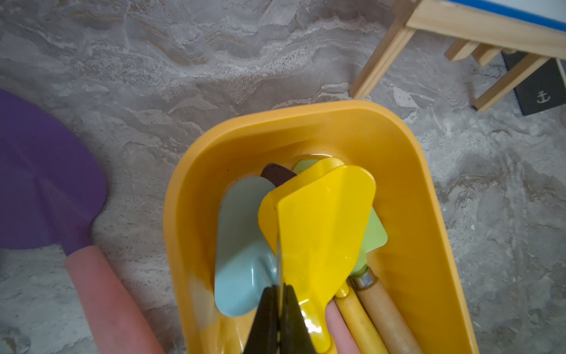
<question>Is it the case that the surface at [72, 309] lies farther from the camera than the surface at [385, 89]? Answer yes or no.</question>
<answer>No.</answer>
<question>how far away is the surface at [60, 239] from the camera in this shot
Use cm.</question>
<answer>About 12.7 cm.</answer>
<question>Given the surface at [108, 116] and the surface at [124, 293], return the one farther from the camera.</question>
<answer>The surface at [108, 116].</answer>
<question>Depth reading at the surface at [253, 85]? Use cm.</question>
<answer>About 17.7 cm.</answer>
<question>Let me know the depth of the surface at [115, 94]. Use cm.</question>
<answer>About 14.8 cm.</answer>
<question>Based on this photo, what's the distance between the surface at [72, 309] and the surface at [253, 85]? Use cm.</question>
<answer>About 19.9 cm.</answer>
